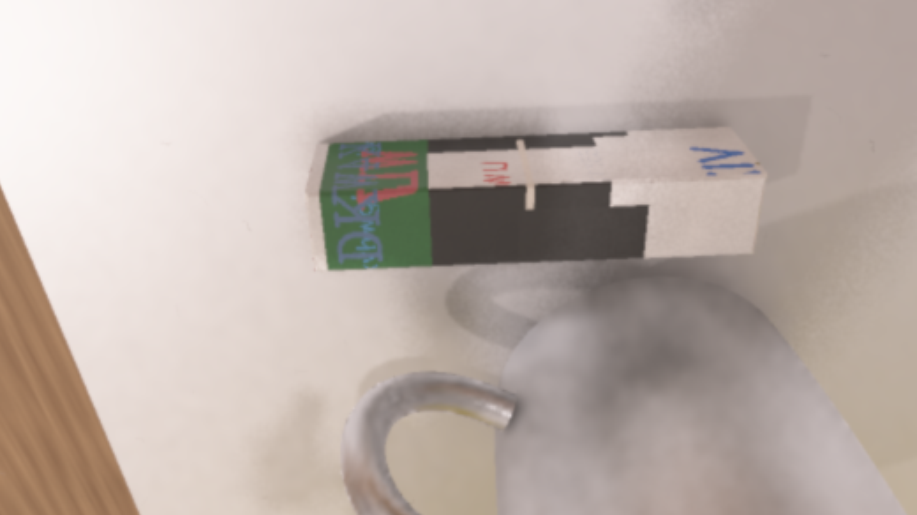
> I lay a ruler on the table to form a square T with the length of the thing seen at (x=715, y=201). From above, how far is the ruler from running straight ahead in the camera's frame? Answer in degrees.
1°
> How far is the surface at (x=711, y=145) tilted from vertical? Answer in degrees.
0°
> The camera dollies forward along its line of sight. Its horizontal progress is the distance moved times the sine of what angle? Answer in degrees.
29°
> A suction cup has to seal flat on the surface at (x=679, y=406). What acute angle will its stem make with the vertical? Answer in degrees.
89°
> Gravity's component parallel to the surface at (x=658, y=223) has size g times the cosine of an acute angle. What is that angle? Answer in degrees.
90°
